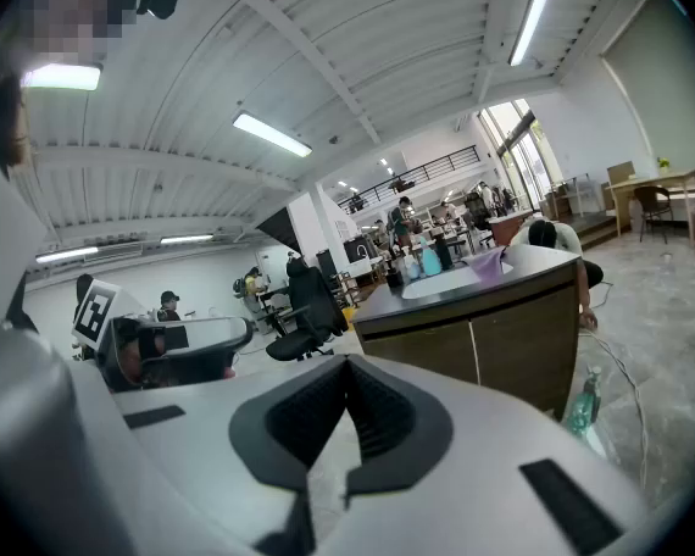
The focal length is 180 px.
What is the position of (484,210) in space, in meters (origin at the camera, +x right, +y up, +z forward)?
(2.752, 1.312, 3.043)

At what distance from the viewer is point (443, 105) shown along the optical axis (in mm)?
2127

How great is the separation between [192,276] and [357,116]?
5211mm

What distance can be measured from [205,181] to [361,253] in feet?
10.072

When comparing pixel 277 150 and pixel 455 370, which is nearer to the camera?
pixel 455 370

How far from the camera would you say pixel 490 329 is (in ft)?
1.646

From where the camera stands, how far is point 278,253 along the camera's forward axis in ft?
18.264

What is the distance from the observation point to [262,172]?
9.163 ft

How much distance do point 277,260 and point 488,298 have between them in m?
5.679

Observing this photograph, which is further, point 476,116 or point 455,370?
point 476,116

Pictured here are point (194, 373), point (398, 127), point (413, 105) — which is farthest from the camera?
point (398, 127)

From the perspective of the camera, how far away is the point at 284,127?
1936mm

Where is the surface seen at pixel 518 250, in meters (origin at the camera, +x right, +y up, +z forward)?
(0.783, 0.112, 0.658)

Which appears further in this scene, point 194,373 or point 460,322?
point 460,322

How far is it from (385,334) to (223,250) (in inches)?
227.54

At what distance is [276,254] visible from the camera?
549.7 cm

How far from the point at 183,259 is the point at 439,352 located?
5.714 metres

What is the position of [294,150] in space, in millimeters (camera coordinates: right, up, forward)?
(-716, 1702, 2096)

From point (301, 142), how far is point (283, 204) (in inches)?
83.52

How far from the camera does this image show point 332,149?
9.306ft

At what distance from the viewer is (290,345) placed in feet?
4.911

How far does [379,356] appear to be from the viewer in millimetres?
677

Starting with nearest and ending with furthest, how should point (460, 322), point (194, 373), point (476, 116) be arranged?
1. point (194, 373)
2. point (460, 322)
3. point (476, 116)
